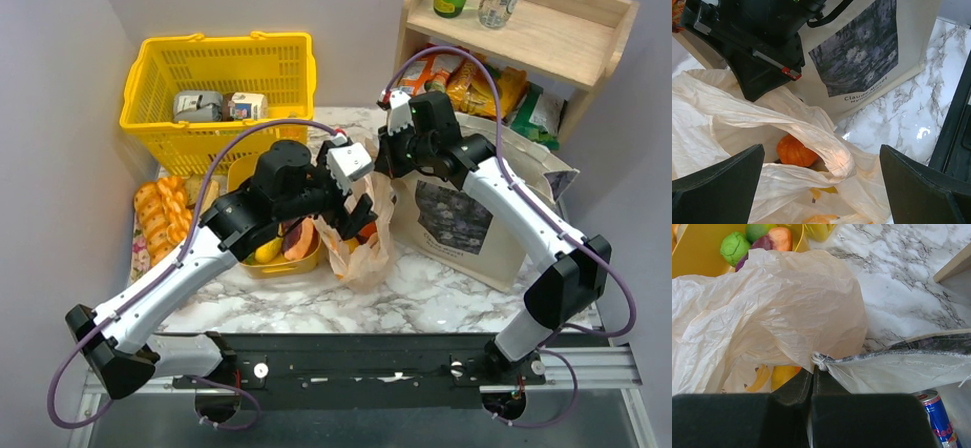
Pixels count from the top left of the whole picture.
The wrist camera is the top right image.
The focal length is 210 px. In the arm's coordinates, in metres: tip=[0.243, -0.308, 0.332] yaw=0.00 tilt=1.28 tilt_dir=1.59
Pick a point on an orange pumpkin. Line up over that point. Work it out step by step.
Orange pumpkin: at (796, 149)
Going straight down, the gripper lands at: (827, 167)
Offset right in the picture ≈ -0.062 m
Offset up in the picture ≈ 0.054 m
Picture right, in the arm's axes = (cos(yaw), sin(yaw)) = (cos(0.00), sin(0.00)) = (1.000, 0.000)
Picture up, in the arm's axes = (-sin(yaw), cos(yaw)) = (0.000, 1.000)
Move = offset right · picture right + offset up · picture up = -0.062 · (1.000, 0.000) + 0.054 · (0.000, 1.000) = (-0.062, 0.054) m
Goal = tip + move = (0.243, -0.308) + (-0.062, 0.054) = (0.181, -0.254) m
Length of the move = √((-0.062)² + 0.054²) = 0.082 m
Already lined up (within 0.02 m)? 0.082 ≥ 0.02, so no
